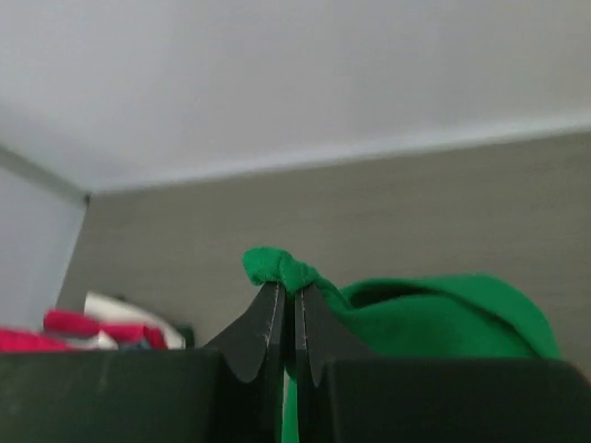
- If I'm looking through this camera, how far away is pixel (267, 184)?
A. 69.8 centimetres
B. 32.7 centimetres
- A
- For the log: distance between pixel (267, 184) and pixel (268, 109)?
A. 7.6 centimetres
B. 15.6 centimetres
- B
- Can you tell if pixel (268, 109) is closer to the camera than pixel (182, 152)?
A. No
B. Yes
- B
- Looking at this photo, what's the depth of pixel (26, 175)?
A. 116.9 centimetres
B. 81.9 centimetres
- B
